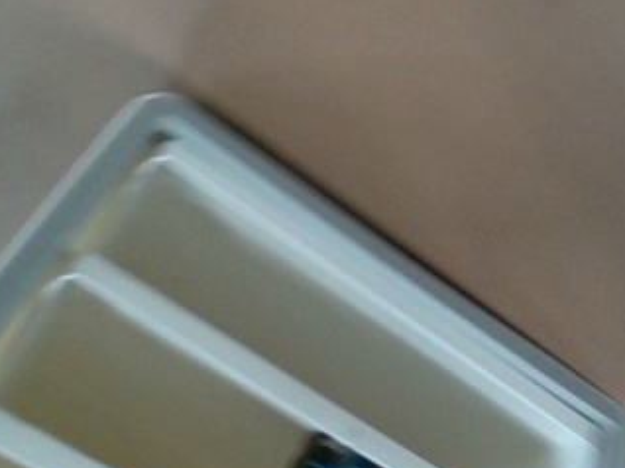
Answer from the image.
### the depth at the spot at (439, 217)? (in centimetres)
33.2 centimeters from the camera.

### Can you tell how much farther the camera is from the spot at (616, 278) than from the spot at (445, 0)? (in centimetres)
5.1 centimeters, approximately.

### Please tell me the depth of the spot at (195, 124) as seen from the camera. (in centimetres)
About 33.7 centimeters.

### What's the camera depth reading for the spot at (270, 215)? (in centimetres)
The depth is 34.1 centimeters.

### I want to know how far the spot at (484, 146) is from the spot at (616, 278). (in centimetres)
Best guess: 8.1 centimeters.

